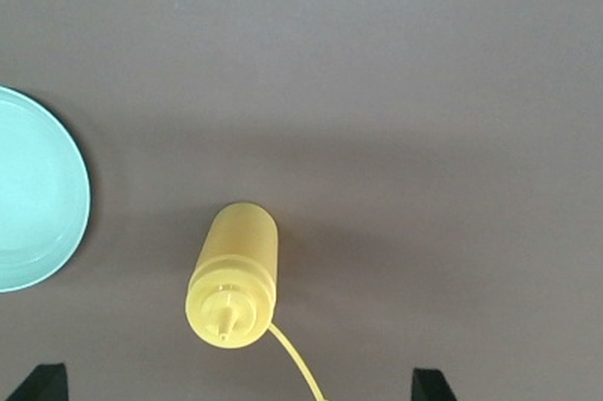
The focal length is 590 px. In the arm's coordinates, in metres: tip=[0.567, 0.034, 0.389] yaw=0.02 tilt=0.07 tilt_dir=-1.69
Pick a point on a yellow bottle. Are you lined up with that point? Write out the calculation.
Yellow bottle: pixel (231, 293)
Going straight down, the gripper lands at: (272, 154)
Error right in the image: about -0.026 m
Error up in the image: about -0.067 m
Image right, in the arm's axes = (cos(yaw), sin(yaw)) = (cos(0.02), sin(0.02)) = (1.000, 0.020)
Image up, in the arm's axes = (-sin(yaw), cos(yaw)) = (-0.020, 1.000)
Move = error right * image right + error up * image up = -0.026 * (1.000, 0.020) + (-0.067) * (-0.020, 1.000) = (-0.025, -0.068) m
New position = tip + move = (0.567, 0.034) + (-0.025, -0.068) = (0.542, -0.034) m
Length of the move = sqrt((-0.025)^2 + (-0.068)^2) = 0.072 m
Lined up (within 0.02 m)? 0.072 >= 0.02, so no
